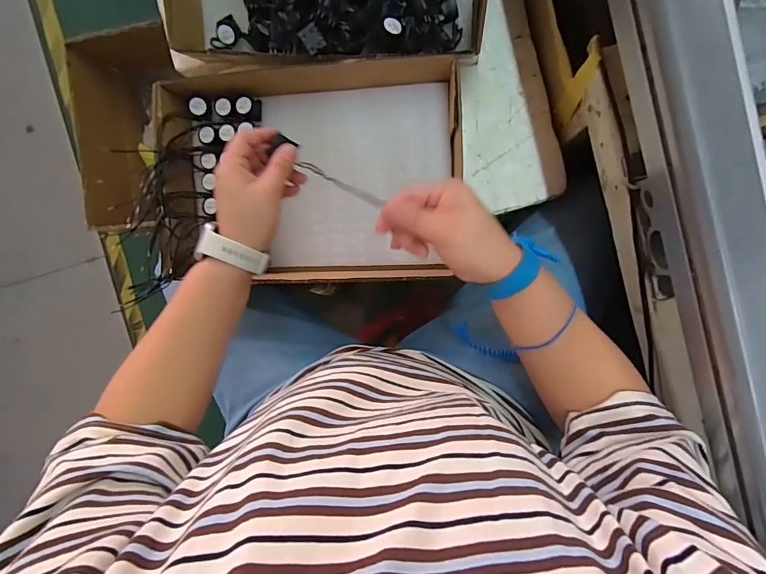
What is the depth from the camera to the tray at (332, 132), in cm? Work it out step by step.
Edge pixels: (77, 135), (462, 175)
Actual size across the view ≈ 47.9 cm
Size in the image = √((462 − 77)² + (175 − 135)²) = 387 px
Focal length ≈ 410 px
Depth = focal length × actual size ÷ size in the image = 410 × 47.9 ÷ 387 = 50.7 cm
